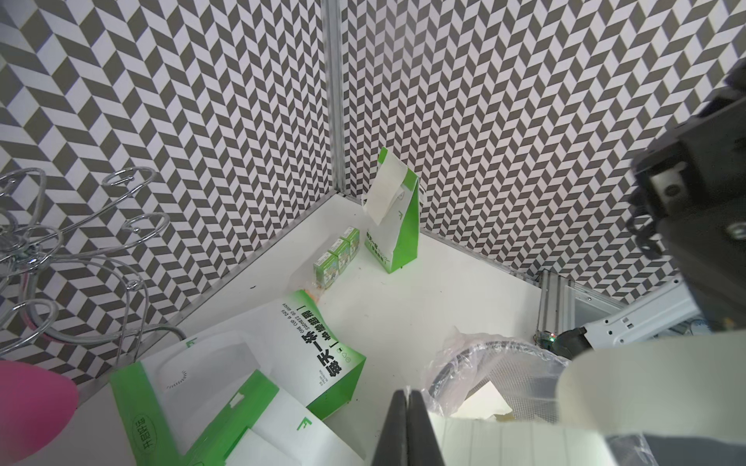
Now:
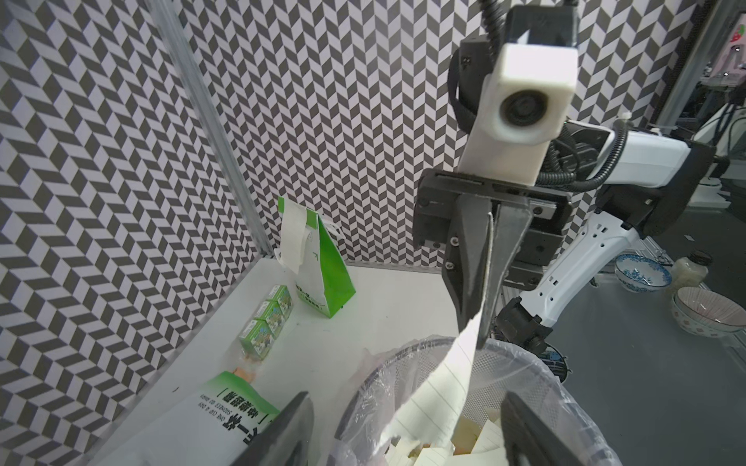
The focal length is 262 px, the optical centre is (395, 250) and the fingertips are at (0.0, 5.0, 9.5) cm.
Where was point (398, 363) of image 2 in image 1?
[486, 351]
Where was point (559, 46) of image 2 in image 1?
out of view
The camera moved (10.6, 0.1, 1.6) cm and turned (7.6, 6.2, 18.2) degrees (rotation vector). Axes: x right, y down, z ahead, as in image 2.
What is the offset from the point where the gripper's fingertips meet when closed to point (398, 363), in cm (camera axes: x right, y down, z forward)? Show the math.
Same point in image 1: (486, 351)
Lens distortion: small
With the camera's turn undone = (486, 351) rotated by (-7.6, -6.2, -18.2) degrees = (492, 357)
Disparity in x = 492 - 398 = 94 px
Pixels from centre = 492 - 395 = 97 px
Depth = (focal length * move right - pixels from centre * move ahead) / disparity = (262 * 10.6 - 97 * 1.6) / 94 = (2777.2 - 155.2) / 94 = 2622 / 94 = 27.9 cm
Right of the camera: about 0.3 cm
Down from the camera: about 11.3 cm
Offset = (right, down, depth) - fingertips = (0.3, 11.3, 27.9) - (0.0, 5.0, 9.5) = (0.3, 6.3, 18.4) cm
Would closing now pinch that exact spot? no
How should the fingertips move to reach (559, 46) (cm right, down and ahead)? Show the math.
Same point in image 1: out of view, so can't triangulate
Depth by eye: about 10.8 cm
Right of the camera: about 6.7 cm
Down from the camera: about -8.0 cm
Offset = (right, down, depth) - fingertips = (6.7, -8.0, 10.8) - (0.0, 5.0, 9.5) = (6.7, -13.0, 1.3) cm
Would closing now pinch that exact spot? no
